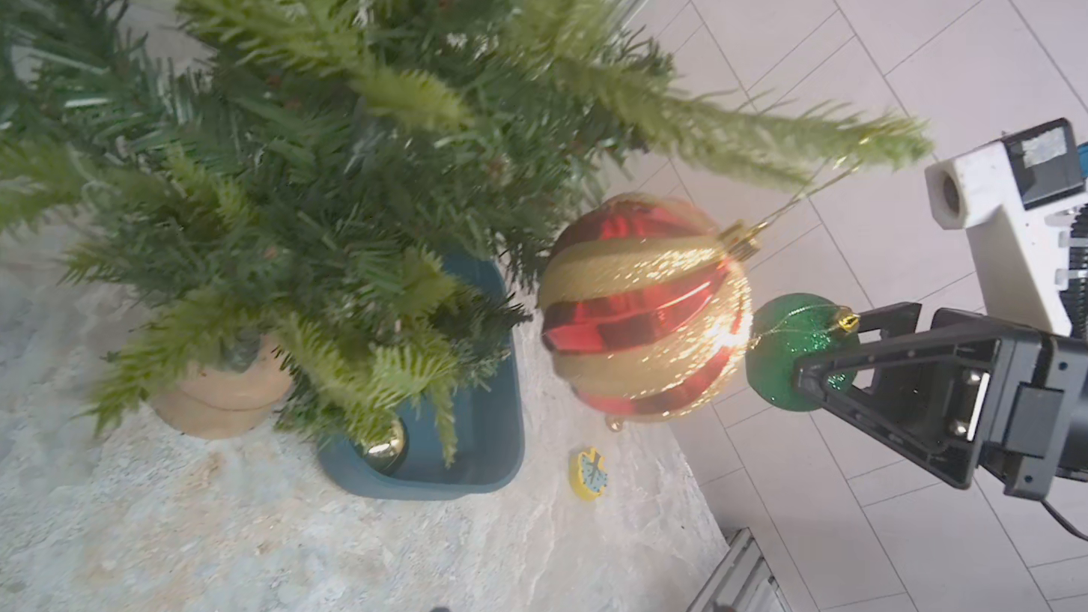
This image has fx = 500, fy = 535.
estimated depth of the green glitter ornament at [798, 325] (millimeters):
255
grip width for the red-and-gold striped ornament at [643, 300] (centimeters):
7.1
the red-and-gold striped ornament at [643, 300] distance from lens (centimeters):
15.2
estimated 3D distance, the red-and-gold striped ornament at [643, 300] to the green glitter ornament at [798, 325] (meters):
0.137
